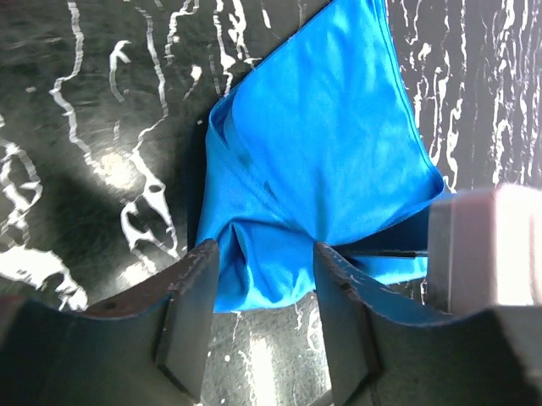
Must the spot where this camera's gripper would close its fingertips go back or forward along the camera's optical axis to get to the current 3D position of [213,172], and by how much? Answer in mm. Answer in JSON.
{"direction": "forward", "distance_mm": 34}

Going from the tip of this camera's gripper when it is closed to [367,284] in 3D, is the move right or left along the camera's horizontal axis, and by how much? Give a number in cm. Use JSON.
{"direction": "right", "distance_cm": 2.9}

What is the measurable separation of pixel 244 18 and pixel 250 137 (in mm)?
68

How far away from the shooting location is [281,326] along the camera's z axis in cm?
24.0

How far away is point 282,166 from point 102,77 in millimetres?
113

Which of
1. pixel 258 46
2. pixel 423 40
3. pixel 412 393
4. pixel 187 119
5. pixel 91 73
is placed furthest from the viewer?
pixel 423 40

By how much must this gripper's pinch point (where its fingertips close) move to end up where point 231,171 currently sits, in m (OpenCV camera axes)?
(-0.021, -0.039, 0.037)

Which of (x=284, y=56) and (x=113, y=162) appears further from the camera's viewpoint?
(x=284, y=56)

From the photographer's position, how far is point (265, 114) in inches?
8.07

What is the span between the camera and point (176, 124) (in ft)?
0.57

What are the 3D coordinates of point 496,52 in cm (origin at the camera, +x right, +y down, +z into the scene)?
(27.5, -18.8, 40.0)

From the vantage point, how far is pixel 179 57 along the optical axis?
16.9 cm

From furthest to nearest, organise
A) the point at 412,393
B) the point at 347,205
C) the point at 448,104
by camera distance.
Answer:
the point at 448,104
the point at 347,205
the point at 412,393

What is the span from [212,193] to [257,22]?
105 mm

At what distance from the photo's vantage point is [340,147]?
0.25m

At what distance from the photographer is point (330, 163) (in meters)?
0.24

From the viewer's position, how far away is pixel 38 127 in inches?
5.42

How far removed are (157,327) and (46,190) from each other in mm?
107

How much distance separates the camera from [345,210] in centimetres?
25.7

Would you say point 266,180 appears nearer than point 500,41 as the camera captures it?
Yes

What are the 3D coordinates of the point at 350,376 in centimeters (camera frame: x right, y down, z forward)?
(2.3, 4.9, 9.5)

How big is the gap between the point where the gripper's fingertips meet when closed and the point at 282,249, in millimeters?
61

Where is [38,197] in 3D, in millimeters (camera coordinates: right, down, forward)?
(-101, -4, 141)

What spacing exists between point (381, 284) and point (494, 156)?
0.44 meters

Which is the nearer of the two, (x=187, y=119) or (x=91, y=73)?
(x=91, y=73)

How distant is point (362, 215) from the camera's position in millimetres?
266

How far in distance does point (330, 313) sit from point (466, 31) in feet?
1.21
